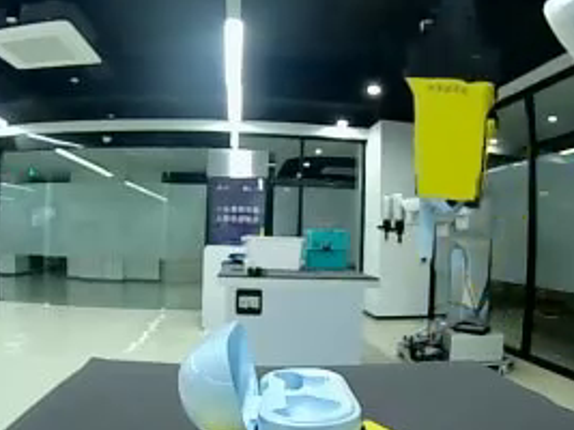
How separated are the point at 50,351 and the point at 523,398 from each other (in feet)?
10.482

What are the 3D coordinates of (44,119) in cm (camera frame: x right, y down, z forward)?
(-268.4, -109.9, 442.3)

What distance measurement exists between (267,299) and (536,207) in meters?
2.346

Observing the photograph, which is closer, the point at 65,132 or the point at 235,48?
the point at 235,48

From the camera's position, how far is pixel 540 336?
3.049 metres

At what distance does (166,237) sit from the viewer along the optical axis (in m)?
4.618

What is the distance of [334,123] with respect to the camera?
4.831 m

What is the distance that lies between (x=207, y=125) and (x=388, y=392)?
173.61 inches

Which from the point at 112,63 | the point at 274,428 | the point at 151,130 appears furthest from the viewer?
the point at 151,130

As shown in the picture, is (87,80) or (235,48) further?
(87,80)

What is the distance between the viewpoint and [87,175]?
182.60 inches

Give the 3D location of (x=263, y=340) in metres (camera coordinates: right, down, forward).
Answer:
(-0.139, 0.703, 2.476)

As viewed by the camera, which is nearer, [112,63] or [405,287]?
[112,63]

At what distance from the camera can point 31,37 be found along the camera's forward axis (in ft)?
8.830

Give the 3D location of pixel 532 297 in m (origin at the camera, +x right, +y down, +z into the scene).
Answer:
(1.943, 0.631, 3.182)

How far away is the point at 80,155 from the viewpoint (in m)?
4.658

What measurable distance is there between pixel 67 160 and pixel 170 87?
1536 mm

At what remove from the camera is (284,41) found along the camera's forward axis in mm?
3401

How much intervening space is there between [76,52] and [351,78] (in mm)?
2379

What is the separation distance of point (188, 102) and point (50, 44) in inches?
71.37

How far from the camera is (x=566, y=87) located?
292.9 cm

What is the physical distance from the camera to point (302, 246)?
2.896 meters

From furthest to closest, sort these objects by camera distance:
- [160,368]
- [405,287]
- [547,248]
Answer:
[405,287]
[547,248]
[160,368]
